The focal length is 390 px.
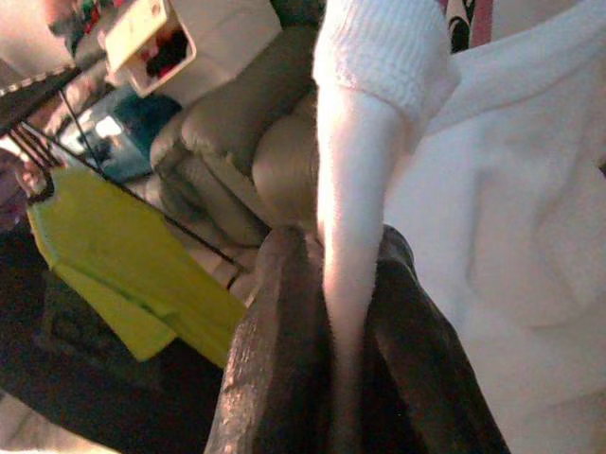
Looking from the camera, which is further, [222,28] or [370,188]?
[222,28]

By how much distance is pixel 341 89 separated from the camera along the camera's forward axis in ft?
0.205

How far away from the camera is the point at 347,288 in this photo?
0.202 ft

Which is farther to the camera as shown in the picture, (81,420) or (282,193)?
(282,193)

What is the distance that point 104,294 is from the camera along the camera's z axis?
0.564 m

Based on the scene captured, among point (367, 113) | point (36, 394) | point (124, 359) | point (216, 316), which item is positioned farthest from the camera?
point (216, 316)

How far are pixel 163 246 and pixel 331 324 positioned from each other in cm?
84.8

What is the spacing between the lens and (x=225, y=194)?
1107mm

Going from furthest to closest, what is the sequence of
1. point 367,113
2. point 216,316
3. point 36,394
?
1. point 216,316
2. point 36,394
3. point 367,113

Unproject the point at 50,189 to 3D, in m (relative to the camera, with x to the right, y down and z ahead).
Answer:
(-0.444, -0.063, 0.658)

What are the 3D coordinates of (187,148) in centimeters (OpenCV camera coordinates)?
(-31.4, -20.4, 101.0)

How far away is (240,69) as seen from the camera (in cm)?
105.1

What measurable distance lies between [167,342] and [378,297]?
0.622 meters

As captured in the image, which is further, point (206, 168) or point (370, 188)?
point (206, 168)

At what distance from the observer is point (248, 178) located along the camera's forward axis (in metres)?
0.969

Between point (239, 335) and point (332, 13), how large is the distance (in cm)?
5.8

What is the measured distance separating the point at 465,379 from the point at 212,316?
83.6 cm

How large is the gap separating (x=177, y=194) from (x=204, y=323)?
0.551m

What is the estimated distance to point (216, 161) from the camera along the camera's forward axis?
974 millimetres

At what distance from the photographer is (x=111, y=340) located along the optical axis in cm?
66.4

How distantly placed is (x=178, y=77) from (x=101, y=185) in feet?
1.390

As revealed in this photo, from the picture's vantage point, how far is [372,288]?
0.063 metres

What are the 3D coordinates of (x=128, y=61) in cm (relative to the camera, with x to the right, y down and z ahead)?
(-50.1, -46.1, 106.6)
